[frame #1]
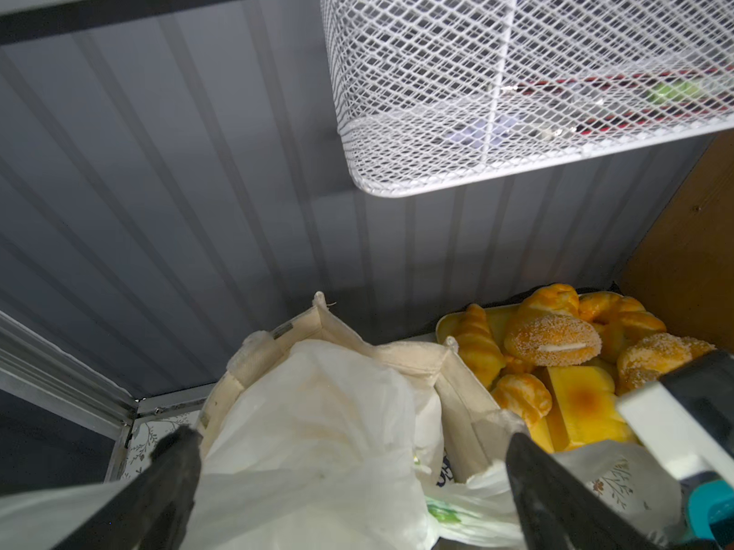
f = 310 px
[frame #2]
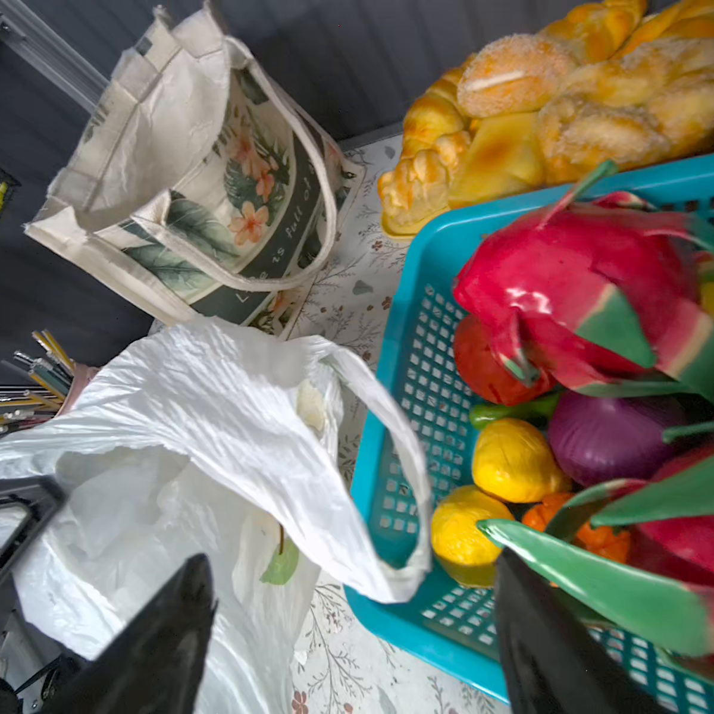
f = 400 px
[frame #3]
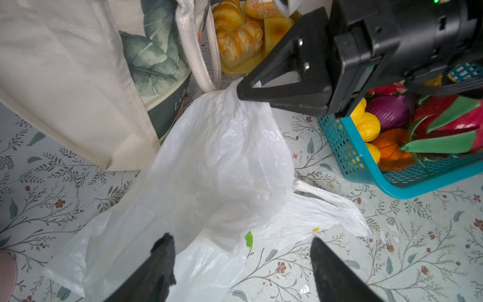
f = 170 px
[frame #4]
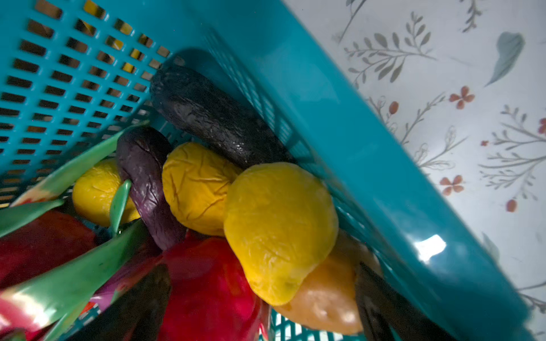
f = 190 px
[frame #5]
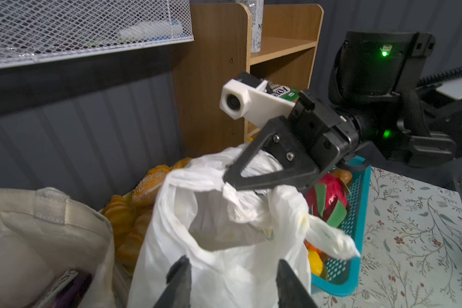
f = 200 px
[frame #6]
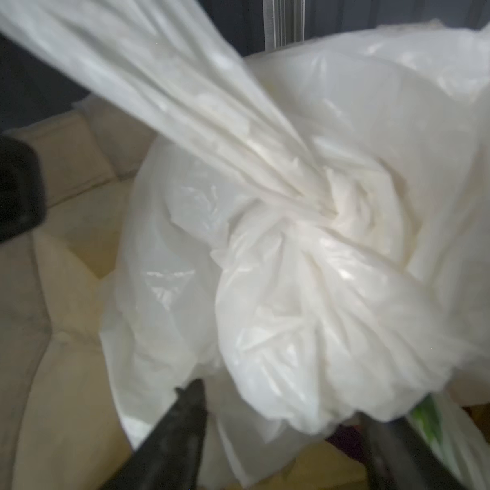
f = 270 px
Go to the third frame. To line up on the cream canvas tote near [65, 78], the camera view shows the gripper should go up.
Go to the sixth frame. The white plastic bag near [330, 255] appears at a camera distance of 6.7 cm.
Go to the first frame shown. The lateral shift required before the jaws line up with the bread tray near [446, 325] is 15.5 cm to the right.
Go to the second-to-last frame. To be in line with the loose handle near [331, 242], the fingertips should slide 6.2 cm to the right.
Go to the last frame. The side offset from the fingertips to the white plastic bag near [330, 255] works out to 1.2 cm to the right.
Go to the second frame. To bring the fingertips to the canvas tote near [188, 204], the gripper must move 13.1 cm to the left, 3.9 cm up and 27.6 cm forward.
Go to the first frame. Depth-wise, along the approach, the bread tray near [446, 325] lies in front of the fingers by 33.8 cm.
